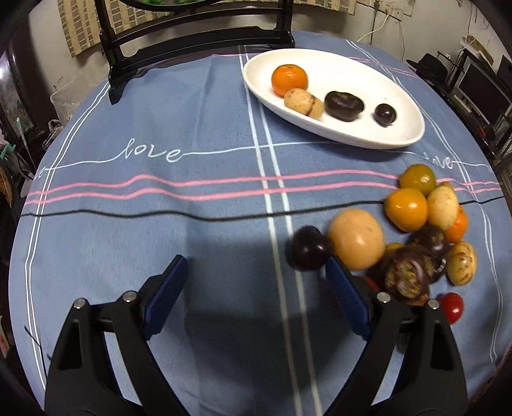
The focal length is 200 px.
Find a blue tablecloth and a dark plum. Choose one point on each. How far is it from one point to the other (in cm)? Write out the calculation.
Blue tablecloth: at (192, 208), depth ≈ 14.9 cm
Dark plum: at (308, 247), depth ≈ 11.8 cm
Offset across the image ≈ 8.7 cm
Depth offset = 14.9 − 11.8 = 3.1 cm
Straight-line distance = √(offset across the image² + depth offset²) = √(8.7² + 3.1²) = 9.2 cm
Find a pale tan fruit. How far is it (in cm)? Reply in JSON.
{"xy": [356, 238], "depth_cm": 11.3}
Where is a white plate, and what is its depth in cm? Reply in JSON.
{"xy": [412, 134], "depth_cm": 16.7}
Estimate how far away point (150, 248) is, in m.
0.13
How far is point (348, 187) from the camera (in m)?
0.16
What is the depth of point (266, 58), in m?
0.24
